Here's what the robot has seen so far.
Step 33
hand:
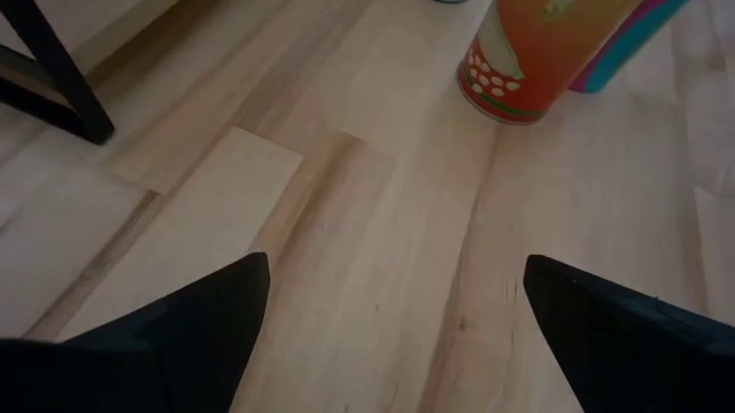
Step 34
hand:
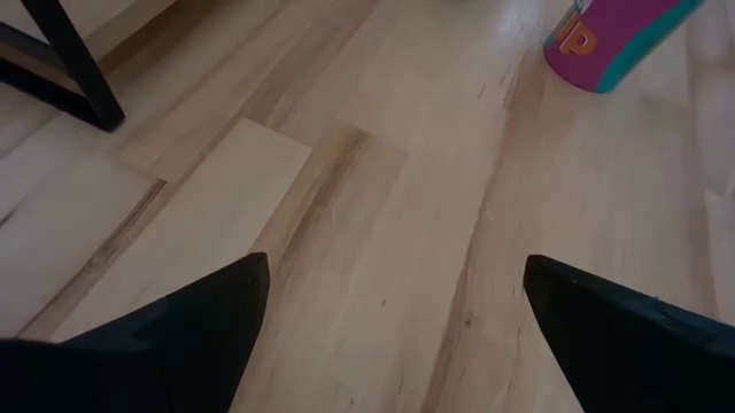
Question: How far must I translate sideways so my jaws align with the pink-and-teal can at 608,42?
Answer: 0.142m to the right

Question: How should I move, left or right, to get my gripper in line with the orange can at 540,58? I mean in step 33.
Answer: right

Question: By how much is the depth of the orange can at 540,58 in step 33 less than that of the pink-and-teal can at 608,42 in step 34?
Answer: 0.052m

